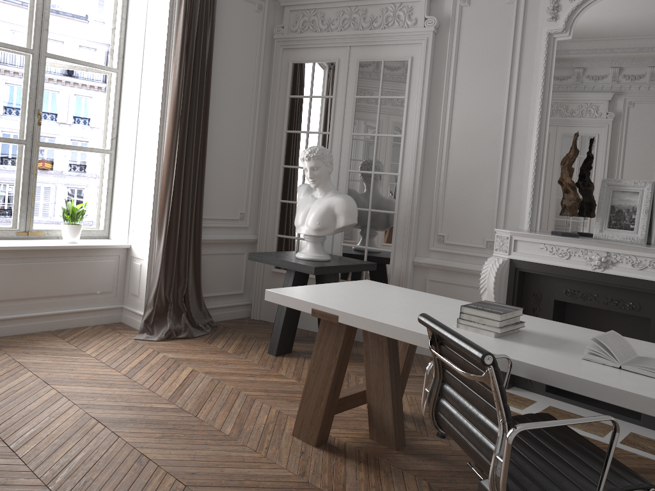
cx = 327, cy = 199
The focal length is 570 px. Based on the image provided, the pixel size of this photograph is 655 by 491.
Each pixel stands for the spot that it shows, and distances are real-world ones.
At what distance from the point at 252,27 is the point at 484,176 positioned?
2570 millimetres

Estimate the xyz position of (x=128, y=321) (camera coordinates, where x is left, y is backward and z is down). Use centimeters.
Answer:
(171, -488, 105)

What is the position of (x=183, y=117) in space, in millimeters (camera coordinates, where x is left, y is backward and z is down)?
(1206, -4726, -688)

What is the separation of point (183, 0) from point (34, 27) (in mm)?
1208

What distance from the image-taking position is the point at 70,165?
24.8 feet

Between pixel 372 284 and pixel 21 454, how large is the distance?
2.04 m

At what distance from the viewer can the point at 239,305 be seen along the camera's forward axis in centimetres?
546

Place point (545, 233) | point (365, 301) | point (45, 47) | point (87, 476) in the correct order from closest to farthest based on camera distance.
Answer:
1. point (87, 476)
2. point (365, 301)
3. point (545, 233)
4. point (45, 47)

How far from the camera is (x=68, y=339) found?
14.2ft

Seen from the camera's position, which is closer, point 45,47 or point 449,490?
point 449,490

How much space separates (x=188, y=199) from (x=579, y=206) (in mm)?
3089

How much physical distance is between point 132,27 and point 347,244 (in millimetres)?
2742

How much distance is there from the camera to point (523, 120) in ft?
14.7

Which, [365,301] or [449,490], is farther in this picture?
[365,301]

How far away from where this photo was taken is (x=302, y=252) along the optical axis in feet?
14.9

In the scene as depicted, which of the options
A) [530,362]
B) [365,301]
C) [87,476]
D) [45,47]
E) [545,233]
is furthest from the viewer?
[45,47]

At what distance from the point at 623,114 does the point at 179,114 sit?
3381 millimetres

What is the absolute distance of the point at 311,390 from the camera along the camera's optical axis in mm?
2930

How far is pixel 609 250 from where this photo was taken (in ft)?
11.9

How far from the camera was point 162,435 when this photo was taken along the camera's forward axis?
2877 millimetres

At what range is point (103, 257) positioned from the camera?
482 cm

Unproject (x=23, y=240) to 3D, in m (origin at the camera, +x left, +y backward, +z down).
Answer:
(2.47, -4.61, 0.33)
